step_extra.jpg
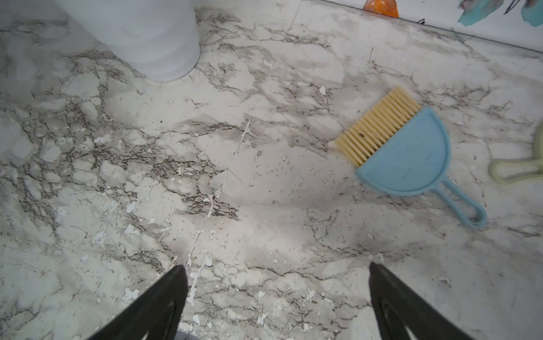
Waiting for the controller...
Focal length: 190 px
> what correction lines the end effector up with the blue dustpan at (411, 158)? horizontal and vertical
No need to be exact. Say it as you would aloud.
Sixteen centimetres right and zero centimetres up
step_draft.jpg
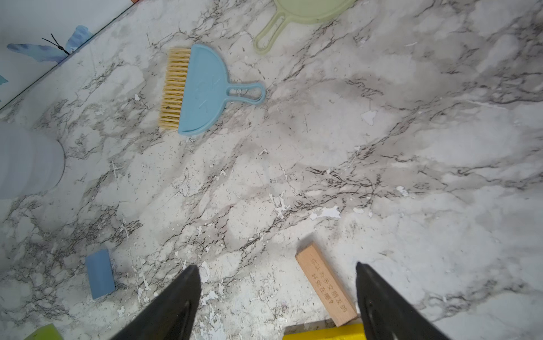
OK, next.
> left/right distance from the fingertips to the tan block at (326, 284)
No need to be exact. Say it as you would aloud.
Six centimetres right
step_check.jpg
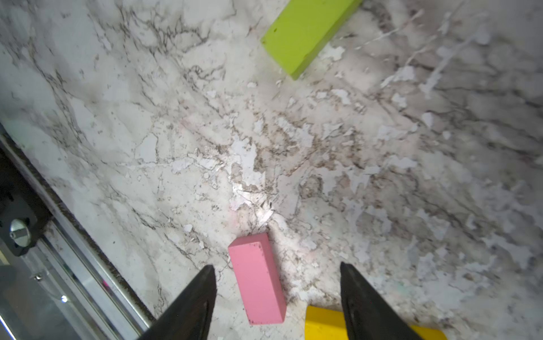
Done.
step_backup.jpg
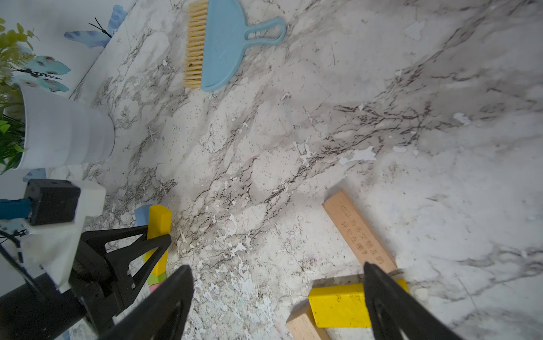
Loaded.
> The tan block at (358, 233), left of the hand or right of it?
Right
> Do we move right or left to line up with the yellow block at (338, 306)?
Right
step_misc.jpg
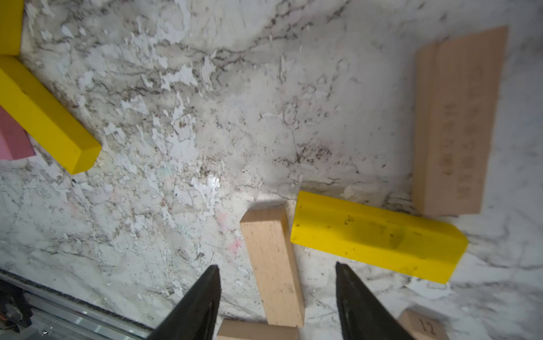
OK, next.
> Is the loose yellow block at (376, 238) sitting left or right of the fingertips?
Right
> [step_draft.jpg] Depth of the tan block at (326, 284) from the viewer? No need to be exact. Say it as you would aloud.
Twenty centimetres
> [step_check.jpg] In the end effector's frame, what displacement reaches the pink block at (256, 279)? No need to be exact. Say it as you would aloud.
One centimetre left, four centimetres down and three centimetres forward
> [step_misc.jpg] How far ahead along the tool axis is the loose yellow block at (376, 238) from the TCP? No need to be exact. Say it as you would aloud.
Two centimetres
